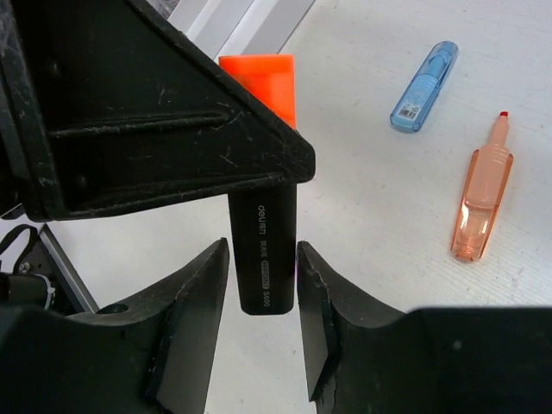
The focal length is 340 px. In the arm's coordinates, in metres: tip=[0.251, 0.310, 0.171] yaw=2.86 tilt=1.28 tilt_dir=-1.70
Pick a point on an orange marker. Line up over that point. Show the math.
Orange marker: pixel (493, 159)
Going straight down, the gripper lands at: (261, 249)
Error right in the picture ≈ 0.114 m
Error up in the picture ≈ 0.085 m
Picture right, in the arm's axes = (cos(yaw), sin(yaw)) = (cos(2.86), sin(2.86)) = (-0.961, 0.278)
Picture up, in the arm's axes = (-sin(yaw), cos(yaw)) = (-0.278, -0.961)
Move = error right × picture right + error up × picture up = 0.114 × (-0.961, 0.278) + 0.085 × (-0.278, -0.961) = (-0.133, -0.050) m
New position = tip + move = (0.251, 0.310) + (-0.133, -0.050) = (0.118, 0.260) m
Distance to move = √((-0.133)² + (-0.050)²) = 0.142 m
Already lined up (within 0.02 m)? 0.142 ≥ 0.02, so no
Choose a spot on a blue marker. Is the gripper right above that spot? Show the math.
Blue marker: pixel (410, 111)
Going straight down, the gripper lands at: (261, 249)
Error right in the picture ≈ 0.065 m
Error up in the picture ≈ 0.140 m
Picture right, in the arm's axes = (cos(yaw), sin(yaw)) = (cos(2.86), sin(2.86)) = (-0.961, 0.278)
Picture up, in the arm's axes = (-sin(yaw), cos(yaw)) = (-0.278, -0.961)
Move = error right × picture right + error up × picture up = 0.065 × (-0.961, 0.278) + 0.140 × (-0.278, -0.961) = (-0.101, -0.116) m
New position = tip + move = (0.251, 0.310) + (-0.101, -0.116) = (0.150, 0.194) m
Distance to move = √((-0.101)² + (-0.116)²) = 0.154 m
Lined up (within 0.02 m)? 0.154 ≥ 0.02, so no
